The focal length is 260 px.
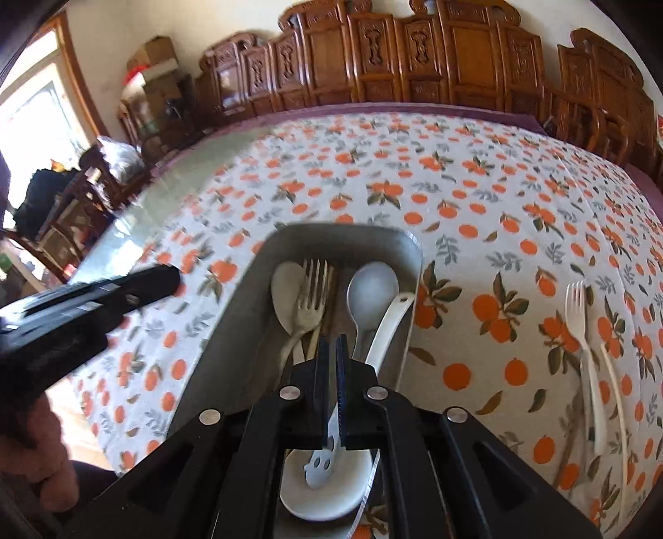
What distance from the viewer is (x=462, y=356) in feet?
0.535

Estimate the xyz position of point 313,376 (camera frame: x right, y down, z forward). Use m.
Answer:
(-0.007, 0.036, 0.091)

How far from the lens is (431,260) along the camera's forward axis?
22.2cm

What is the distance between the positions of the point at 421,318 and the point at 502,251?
0.116 m

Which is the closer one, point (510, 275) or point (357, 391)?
point (357, 391)

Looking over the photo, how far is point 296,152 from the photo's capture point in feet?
1.463

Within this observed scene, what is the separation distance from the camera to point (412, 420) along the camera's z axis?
0.215ft

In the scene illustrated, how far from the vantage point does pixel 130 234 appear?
1.429 ft

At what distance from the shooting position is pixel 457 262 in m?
0.215

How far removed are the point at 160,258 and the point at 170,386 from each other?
22.2 cm

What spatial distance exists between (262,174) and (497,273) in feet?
1.303

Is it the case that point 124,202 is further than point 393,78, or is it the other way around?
point 124,202

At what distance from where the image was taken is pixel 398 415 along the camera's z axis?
2.71 inches

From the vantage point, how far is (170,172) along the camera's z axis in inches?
25.39

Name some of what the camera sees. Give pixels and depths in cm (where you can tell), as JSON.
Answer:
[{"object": "white plastic fork", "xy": [580, 324]}, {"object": "metal fork", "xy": [310, 294], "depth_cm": 20.8}, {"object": "thin white stick", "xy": [617, 398]}, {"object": "white ladle-like spoon", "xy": [385, 332], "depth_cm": 15.3}, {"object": "white bowl spoon", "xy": [323, 494]}, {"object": "metal tray", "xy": [265, 265], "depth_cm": 20.3}]

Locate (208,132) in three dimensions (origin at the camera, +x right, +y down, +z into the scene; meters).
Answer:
(-0.836, -1.006, 1.390)

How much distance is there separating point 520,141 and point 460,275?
1.363ft

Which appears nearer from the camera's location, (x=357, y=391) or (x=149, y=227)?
(x=357, y=391)
